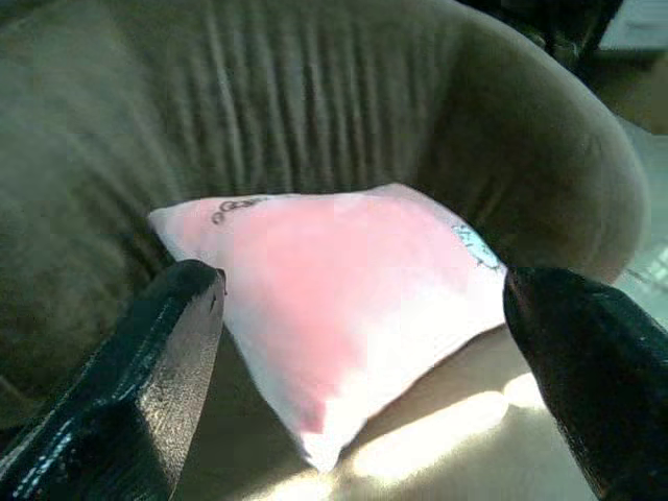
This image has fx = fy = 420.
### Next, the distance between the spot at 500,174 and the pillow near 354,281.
12 inches

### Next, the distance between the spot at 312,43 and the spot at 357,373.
17 inches

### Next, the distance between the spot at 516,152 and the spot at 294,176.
12 inches

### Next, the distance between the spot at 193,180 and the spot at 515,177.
17 inches

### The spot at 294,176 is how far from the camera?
23 inches

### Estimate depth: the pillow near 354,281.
16 inches

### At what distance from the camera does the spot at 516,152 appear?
22 inches

